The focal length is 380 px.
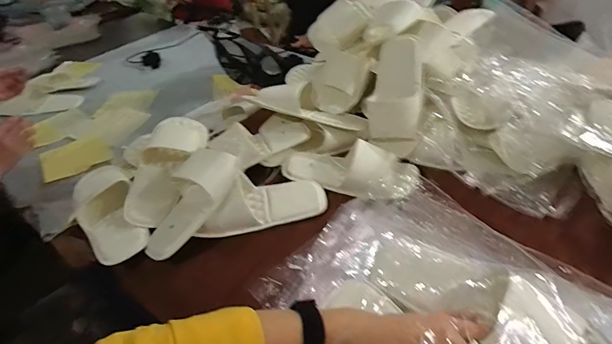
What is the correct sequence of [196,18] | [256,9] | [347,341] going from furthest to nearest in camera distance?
[256,9]
[196,18]
[347,341]

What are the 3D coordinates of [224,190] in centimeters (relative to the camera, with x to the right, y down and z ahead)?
(-12.7, 2.9, 59.4)

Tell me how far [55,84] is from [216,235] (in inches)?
41.60

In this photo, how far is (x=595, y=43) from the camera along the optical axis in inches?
41.62

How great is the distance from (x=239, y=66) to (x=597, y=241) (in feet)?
2.881

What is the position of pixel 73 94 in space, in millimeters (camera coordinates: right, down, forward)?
(-764, -256, 1253)

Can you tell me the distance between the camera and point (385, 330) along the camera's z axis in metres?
0.367

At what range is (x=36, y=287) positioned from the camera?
918 mm

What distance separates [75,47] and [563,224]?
1.746m

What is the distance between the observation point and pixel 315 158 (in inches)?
28.37

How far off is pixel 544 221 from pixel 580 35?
803 mm

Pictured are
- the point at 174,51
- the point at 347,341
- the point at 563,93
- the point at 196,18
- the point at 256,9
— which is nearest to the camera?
the point at 347,341

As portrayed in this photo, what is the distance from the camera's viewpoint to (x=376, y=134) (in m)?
0.722

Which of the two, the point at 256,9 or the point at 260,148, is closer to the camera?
the point at 260,148

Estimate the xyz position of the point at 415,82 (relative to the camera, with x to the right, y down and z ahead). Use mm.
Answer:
(203, -167, 708)

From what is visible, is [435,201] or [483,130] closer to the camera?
[435,201]

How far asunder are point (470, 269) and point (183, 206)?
0.436m

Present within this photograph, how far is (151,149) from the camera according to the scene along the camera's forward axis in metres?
0.651

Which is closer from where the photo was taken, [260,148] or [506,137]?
[506,137]

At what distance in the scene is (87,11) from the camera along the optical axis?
1919 millimetres

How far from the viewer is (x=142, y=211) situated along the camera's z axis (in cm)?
62.5

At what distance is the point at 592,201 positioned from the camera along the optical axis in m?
0.601
